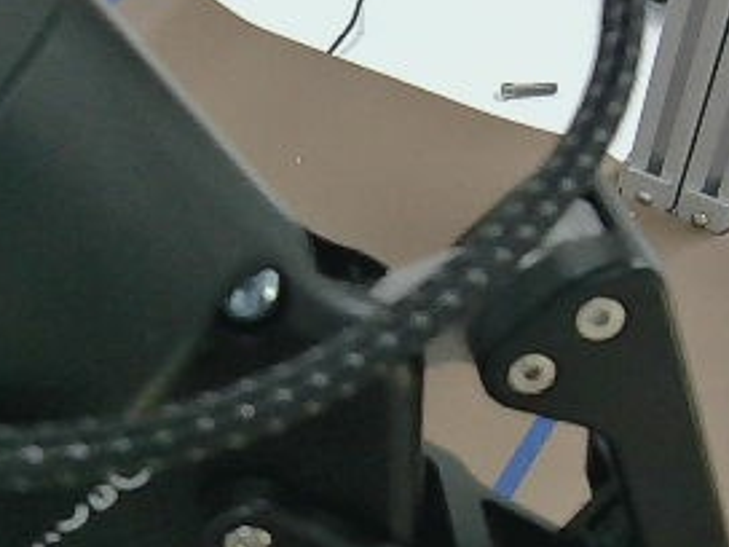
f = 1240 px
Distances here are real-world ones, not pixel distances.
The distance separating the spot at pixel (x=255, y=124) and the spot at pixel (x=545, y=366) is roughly 62.2cm.
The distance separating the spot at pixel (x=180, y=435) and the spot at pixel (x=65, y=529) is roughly 3.1cm.
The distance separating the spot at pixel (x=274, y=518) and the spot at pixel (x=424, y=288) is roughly 3.5cm.
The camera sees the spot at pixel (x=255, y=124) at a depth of 74.8cm.
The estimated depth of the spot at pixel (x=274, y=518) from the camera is 14.0cm.
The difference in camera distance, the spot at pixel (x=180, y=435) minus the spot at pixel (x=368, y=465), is -3.2cm.
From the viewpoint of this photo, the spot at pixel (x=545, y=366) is 13.9cm away.
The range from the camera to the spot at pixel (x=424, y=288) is 12.4cm.
